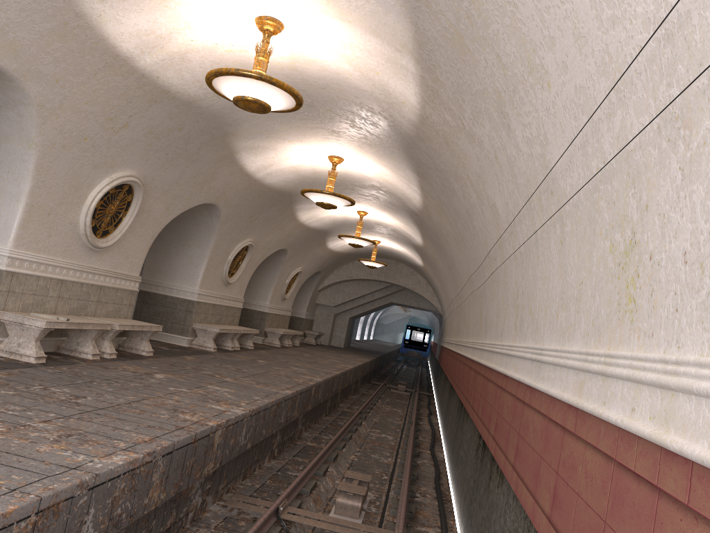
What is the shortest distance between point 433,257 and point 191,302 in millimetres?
6414

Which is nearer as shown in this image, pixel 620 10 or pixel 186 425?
pixel 620 10

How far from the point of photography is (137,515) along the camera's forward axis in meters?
4.27

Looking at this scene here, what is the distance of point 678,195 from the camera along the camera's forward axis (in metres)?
1.85

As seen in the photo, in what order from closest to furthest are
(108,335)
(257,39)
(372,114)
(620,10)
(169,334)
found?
(620,10) < (257,39) < (372,114) < (108,335) < (169,334)

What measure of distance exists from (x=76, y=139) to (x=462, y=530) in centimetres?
645

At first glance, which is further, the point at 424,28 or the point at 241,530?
the point at 241,530

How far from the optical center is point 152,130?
8272 millimetres

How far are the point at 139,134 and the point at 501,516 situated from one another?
21.0 ft

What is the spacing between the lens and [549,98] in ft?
10.5

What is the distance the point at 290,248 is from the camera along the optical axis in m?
17.9

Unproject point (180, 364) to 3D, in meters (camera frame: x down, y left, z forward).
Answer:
(1.54, 2.75, 9.69)

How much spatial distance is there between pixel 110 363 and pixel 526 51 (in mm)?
6923

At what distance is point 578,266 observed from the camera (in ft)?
9.99

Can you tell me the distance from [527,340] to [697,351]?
278cm

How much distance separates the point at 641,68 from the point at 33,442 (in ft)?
13.1

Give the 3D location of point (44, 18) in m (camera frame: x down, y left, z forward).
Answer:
(-2.26, 2.84, 5.61)

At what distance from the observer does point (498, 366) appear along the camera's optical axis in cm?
569

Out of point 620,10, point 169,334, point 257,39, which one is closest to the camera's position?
point 620,10

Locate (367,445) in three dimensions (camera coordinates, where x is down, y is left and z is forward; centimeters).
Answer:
(351, -25, 1206)

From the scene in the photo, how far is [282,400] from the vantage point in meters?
8.31

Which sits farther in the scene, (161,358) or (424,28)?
(161,358)

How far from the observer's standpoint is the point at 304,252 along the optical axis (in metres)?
19.4
